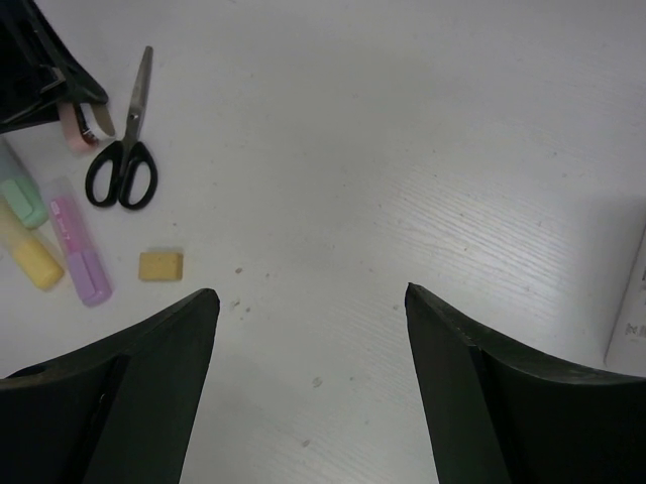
the small yellow-tan eraser along-axis offset from the gripper tips: 4.4 in
gripper lateral delta to the black-handled scissors: 6.6 in left
the blade offset left or right of the jaws: 6.4 in left
the small yellow-tan eraser offset left or right of the jaws: 5.1 in left
tool tip to the black-handled scissors along axis: 8.0 in
